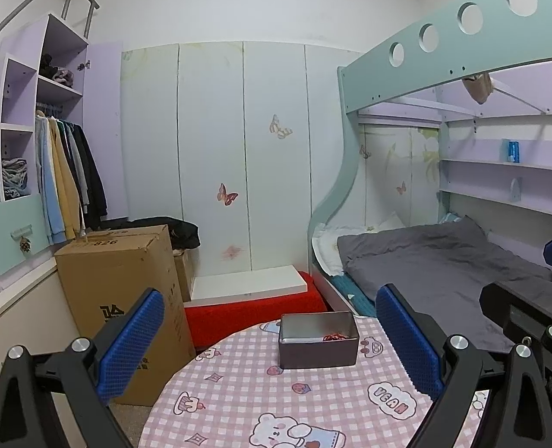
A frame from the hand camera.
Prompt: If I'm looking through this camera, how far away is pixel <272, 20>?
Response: 1.365 m

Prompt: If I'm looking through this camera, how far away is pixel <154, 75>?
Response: 1.301 m

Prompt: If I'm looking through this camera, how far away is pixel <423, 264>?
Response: 1.220 m

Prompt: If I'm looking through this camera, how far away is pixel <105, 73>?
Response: 1.159 m

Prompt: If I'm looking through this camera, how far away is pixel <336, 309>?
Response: 1.339 m

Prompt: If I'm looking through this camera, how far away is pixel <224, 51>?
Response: 1.357 m

